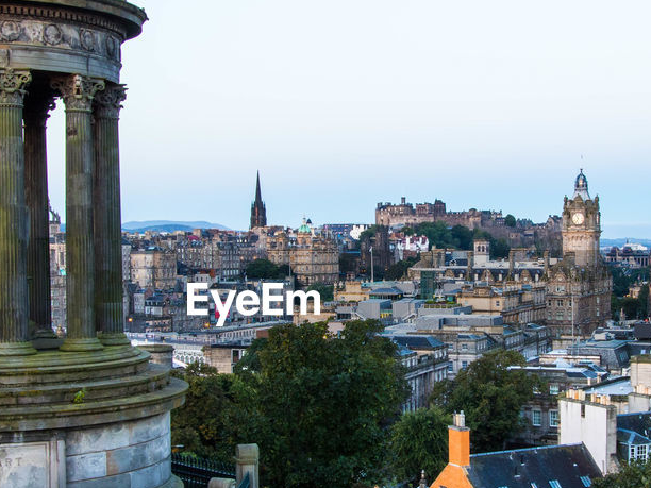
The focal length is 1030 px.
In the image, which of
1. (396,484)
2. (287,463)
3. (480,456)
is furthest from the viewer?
(396,484)

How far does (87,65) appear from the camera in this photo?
16.5 metres

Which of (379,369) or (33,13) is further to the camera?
(379,369)

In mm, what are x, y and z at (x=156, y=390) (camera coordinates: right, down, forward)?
(-2652, 2319, 16258)

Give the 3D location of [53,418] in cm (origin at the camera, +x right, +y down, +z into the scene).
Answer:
(-381, 246, 1451)

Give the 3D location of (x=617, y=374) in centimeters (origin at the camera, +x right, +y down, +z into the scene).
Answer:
(2236, 1003, 7802)

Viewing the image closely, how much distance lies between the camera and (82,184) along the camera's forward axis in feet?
54.4

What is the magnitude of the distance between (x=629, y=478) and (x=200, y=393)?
17.8 metres

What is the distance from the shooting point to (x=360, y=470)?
24571mm

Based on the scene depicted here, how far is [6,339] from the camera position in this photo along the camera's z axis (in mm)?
15504

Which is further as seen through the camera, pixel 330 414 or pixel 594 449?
pixel 594 449

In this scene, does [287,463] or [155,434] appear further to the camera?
[287,463]

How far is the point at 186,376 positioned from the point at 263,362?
2015 cm

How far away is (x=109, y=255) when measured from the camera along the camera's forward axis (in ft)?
56.8

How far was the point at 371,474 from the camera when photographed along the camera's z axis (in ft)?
81.4

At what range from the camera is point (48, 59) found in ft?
52.7

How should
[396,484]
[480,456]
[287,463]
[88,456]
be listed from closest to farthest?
[88,456] < [287,463] < [480,456] < [396,484]

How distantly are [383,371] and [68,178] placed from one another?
1334cm

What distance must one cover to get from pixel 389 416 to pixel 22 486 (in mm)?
61979

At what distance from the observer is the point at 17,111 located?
52.1 ft

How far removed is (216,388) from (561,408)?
1681cm

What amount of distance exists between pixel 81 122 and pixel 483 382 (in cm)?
5479

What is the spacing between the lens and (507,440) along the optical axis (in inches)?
2596
